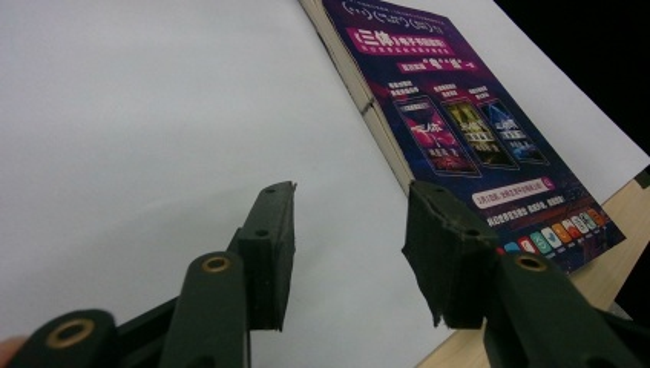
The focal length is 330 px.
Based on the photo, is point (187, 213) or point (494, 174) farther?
point (494, 174)

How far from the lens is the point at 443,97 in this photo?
25.0 cm

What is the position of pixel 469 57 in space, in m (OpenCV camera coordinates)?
(0.139, -0.121, 0.315)

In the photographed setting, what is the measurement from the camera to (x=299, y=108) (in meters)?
0.19

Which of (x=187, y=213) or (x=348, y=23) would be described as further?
(x=348, y=23)

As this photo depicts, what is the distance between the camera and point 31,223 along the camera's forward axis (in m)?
0.11

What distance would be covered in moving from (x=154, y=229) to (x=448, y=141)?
0.18 metres

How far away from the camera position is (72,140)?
0.413ft

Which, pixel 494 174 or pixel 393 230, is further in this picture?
pixel 494 174

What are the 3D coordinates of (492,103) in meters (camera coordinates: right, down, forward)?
(0.143, -0.069, 0.281)

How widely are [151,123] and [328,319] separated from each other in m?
0.11

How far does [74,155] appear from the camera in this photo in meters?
0.12

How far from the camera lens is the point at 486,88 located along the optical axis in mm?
294

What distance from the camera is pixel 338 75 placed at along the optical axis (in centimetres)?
22.4

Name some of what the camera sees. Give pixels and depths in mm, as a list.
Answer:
- purple magazine [460,131]: 233 mm
- wooden table [612,269]: 272 mm

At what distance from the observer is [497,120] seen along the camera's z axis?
26.8 centimetres

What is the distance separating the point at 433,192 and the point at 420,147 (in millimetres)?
114

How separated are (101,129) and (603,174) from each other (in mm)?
407
